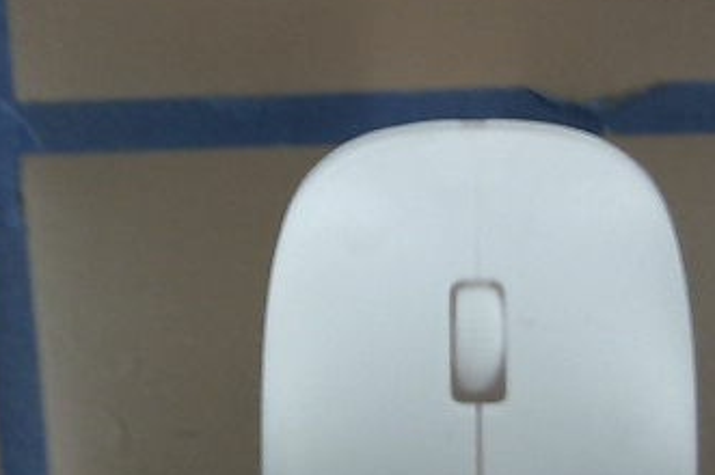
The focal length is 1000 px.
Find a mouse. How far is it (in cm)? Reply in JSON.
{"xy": [480, 415], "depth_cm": 13.4}
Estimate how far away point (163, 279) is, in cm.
19.5
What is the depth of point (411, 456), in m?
0.13
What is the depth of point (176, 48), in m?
0.19
